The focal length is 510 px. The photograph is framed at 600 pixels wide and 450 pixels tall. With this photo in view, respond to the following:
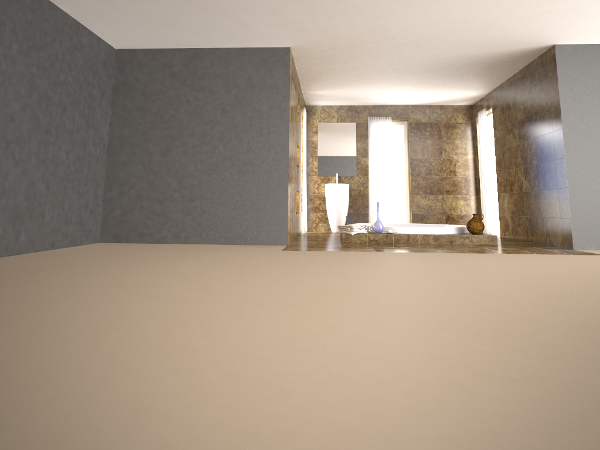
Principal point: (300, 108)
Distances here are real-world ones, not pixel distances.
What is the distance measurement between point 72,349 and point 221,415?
0.75 metres

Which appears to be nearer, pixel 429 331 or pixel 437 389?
pixel 437 389

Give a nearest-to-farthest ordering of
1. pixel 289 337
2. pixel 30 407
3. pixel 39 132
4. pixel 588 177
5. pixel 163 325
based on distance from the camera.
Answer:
pixel 30 407
pixel 289 337
pixel 163 325
pixel 39 132
pixel 588 177

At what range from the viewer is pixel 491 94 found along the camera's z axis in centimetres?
889

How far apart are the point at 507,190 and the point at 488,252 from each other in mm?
2973

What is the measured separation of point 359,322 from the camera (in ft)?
6.67

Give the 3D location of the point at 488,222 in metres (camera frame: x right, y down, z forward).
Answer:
(3.32, 2.01, 8.93)

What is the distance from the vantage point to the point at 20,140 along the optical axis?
468 cm

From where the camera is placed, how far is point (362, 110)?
10.2 metres

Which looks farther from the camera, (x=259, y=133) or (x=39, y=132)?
(x=259, y=133)

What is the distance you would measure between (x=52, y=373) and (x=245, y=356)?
537 millimetres

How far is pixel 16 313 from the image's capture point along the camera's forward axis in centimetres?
214

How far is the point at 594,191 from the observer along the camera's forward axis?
19.7 ft

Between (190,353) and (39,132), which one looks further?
(39,132)

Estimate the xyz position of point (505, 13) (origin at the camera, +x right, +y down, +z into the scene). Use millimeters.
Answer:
(2183, -1013, 5382)

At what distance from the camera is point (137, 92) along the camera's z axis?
6.60 metres

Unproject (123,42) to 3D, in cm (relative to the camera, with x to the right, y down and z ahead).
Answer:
(-225, -84, 647)

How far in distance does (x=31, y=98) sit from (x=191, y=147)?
2.06 metres

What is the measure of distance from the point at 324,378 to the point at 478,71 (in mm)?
6930

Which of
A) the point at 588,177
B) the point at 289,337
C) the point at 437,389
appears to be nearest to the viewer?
the point at 437,389

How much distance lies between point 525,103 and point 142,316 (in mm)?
6622

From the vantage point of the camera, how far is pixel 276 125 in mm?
6400

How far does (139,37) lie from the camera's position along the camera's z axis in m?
6.28
